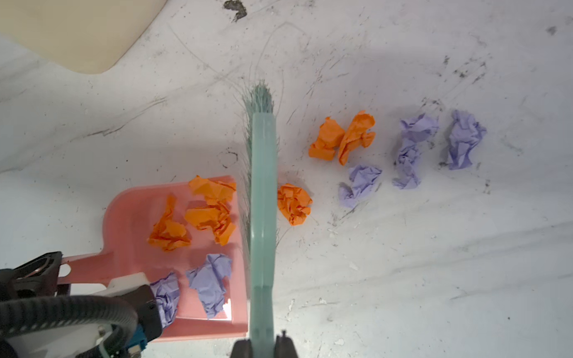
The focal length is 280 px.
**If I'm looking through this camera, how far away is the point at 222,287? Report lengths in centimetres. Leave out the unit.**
29.2

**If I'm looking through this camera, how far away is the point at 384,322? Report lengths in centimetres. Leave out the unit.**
28.4

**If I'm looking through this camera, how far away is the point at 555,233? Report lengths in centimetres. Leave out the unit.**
28.1

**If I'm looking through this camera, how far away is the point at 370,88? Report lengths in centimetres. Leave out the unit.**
31.4

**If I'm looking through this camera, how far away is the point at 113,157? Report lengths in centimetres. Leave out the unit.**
33.4

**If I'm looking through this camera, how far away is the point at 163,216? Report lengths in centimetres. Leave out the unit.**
30.2

